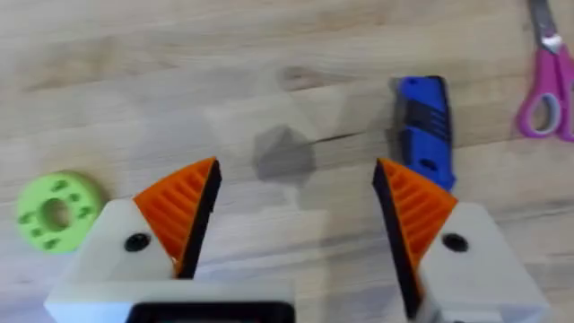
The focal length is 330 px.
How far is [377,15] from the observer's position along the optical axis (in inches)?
14.36

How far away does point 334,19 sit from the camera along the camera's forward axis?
366 millimetres

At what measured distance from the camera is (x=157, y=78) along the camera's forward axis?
0.371 meters

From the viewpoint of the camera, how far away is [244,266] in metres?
0.377

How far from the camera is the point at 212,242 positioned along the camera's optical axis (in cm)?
37.6

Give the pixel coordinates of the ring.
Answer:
(54, 211)

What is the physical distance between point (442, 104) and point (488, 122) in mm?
74

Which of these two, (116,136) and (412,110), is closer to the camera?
(412,110)

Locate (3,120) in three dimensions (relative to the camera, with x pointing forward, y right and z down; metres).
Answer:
(0.374, -0.329, -0.041)

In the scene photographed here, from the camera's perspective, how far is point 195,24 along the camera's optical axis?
369mm

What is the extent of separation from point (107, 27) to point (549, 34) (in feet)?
1.601

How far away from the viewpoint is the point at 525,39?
1.189 feet

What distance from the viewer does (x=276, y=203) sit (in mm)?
374

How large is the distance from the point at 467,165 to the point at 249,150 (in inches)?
9.69

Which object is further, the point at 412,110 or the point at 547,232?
the point at 547,232

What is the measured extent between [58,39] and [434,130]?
1.393 feet

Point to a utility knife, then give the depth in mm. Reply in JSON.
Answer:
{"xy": [422, 126], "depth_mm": 335}

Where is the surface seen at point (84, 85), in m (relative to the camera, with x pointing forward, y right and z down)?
(0.372, -0.234, -0.081)

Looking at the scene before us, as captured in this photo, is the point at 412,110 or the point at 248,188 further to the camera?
the point at 248,188
